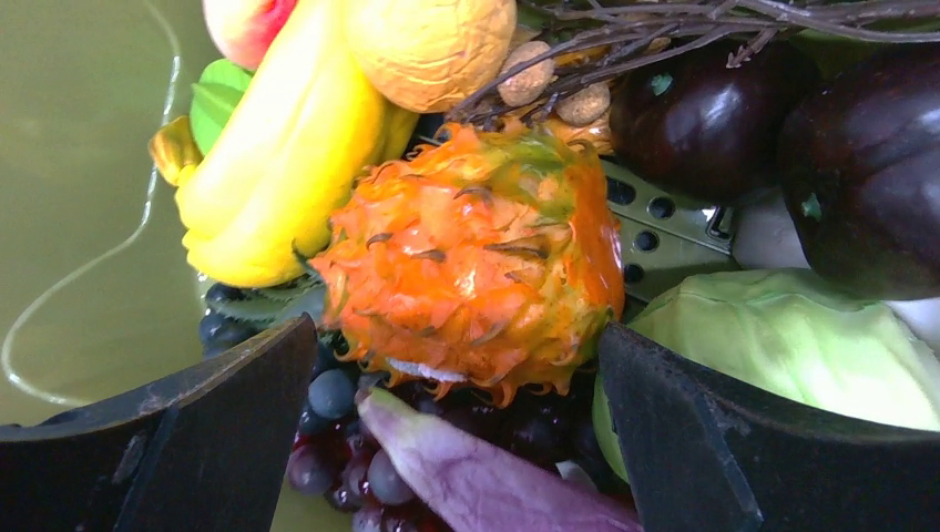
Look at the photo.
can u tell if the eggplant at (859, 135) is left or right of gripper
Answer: right
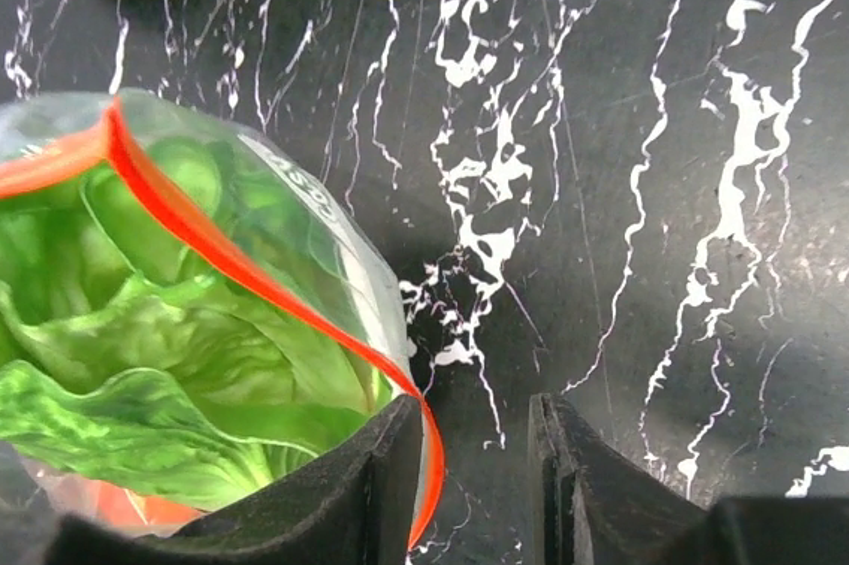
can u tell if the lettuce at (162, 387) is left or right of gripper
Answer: left
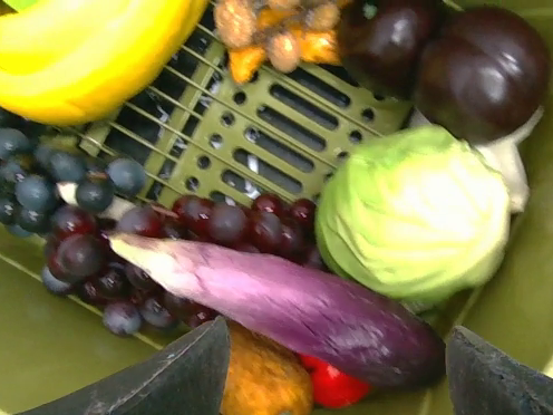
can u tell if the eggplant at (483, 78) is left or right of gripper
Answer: right
